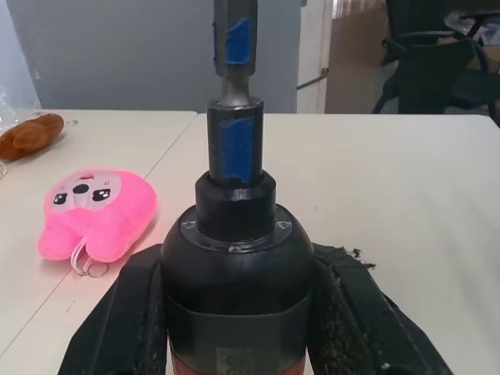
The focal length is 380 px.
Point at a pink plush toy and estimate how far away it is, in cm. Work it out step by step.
Pixel: (98, 210)
Endpoints: (44, 212), (152, 218)
Size in pixels = √((152 - 44)² + (218 - 212)²) = 108 px
Actual size ≈ 8.4 cm
Depth = focal length × actual size / size in pixels = 380 × 8.4 / 108 = 29.6 cm
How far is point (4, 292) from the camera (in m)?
0.288
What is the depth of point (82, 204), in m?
0.284
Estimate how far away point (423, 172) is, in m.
0.381
